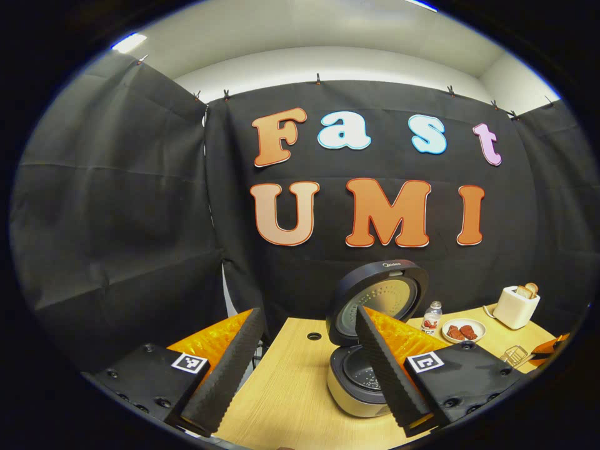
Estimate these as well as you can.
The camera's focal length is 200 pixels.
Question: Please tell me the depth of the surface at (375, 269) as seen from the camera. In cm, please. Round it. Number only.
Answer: 32

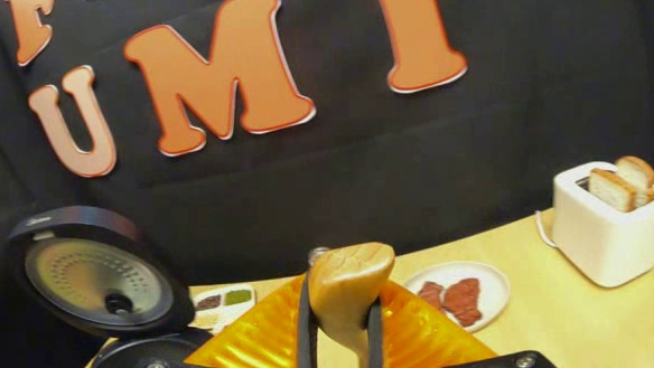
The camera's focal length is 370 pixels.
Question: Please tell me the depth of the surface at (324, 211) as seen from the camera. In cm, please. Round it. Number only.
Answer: 75

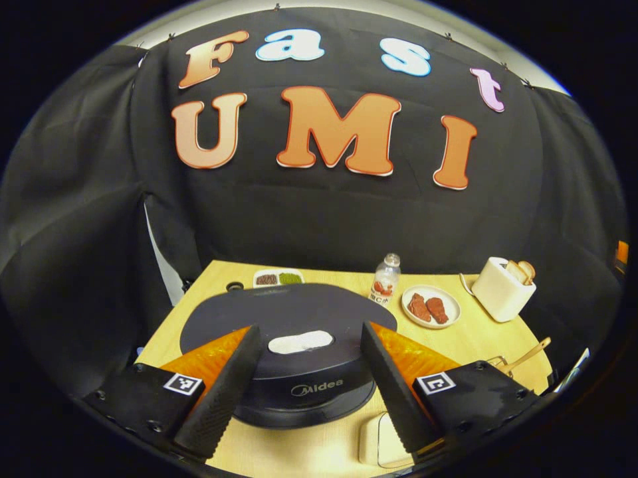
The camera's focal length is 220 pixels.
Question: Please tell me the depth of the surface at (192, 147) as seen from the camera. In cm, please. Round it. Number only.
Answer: 61

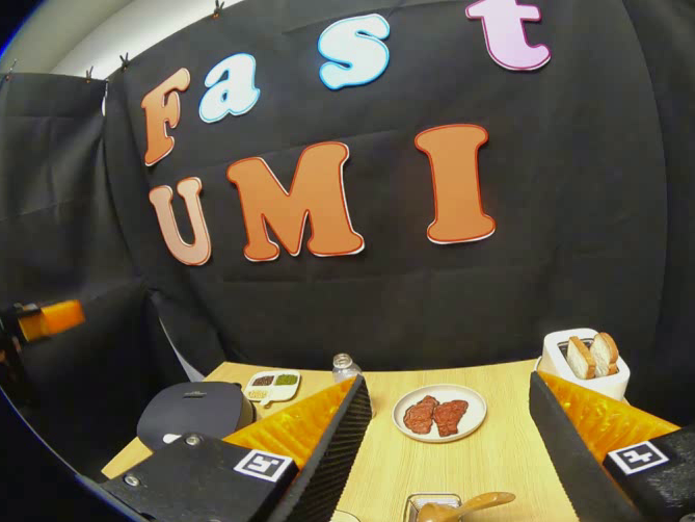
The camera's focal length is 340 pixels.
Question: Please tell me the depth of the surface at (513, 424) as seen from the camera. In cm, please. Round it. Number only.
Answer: 50

